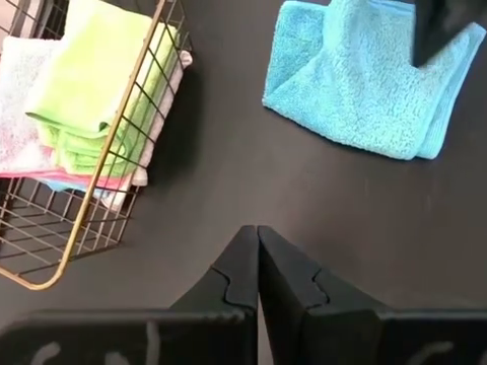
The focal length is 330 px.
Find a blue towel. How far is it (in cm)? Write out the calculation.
Location: (347, 86)
Opposite edges: (274, 43), (456, 97)
Apparent size = √((456 − 274)² + (97 − 43)²) = 190 px
True size ≈ 17.6 cm
Distance = focal length × true size / apparent size = 330 × 17.6 / 190 = 30.6 cm
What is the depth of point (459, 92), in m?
0.299
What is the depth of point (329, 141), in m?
0.321
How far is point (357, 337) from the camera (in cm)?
4.1
